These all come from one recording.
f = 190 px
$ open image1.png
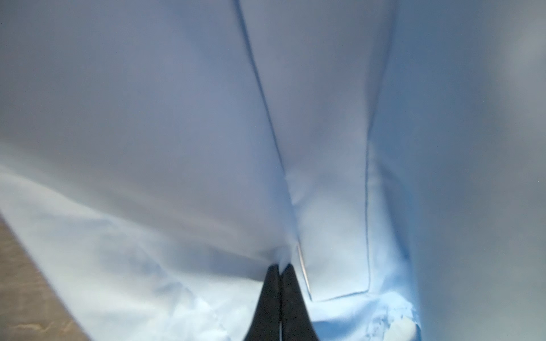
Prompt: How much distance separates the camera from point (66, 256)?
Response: 8.1 cm.

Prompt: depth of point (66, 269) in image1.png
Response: 8.3 cm.

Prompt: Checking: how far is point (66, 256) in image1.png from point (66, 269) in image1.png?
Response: 0.6 cm.

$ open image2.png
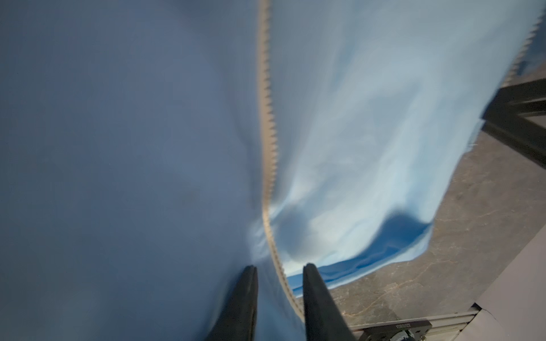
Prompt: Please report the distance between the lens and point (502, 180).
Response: 28.2 cm.

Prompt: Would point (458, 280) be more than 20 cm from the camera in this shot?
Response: Yes.

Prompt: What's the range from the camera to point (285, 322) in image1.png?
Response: 6.2 cm.

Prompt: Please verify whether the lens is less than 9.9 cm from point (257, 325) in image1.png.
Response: Yes.

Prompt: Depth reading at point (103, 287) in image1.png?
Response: 8.9 cm.

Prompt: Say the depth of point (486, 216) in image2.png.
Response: 30.9 cm.

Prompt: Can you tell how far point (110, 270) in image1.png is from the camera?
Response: 8.8 cm.

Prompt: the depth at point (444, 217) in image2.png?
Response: 27.2 cm.

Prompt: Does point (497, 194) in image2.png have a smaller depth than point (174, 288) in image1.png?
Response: No.

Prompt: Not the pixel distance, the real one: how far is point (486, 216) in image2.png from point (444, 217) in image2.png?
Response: 10.7 cm.

